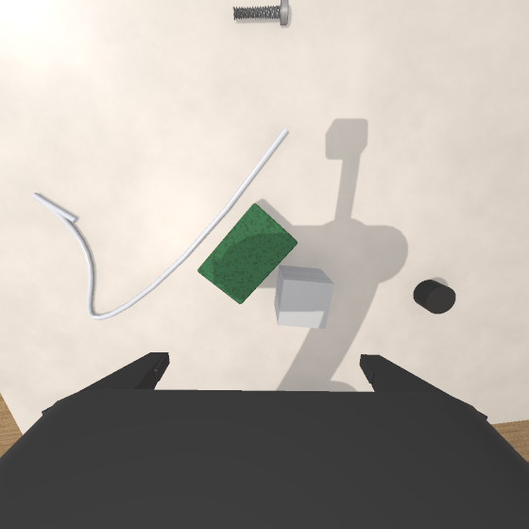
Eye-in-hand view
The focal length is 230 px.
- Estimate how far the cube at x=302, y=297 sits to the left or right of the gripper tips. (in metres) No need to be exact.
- Right: 0.03 m.
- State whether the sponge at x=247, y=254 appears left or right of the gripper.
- Left.
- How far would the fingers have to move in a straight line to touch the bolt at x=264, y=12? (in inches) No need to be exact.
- Around 10 in.
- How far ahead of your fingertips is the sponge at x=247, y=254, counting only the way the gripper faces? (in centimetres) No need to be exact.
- Around 10 cm.
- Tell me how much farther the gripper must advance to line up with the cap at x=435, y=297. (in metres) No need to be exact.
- Around 0.12 m.
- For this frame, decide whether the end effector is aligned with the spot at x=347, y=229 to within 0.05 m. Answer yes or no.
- No.
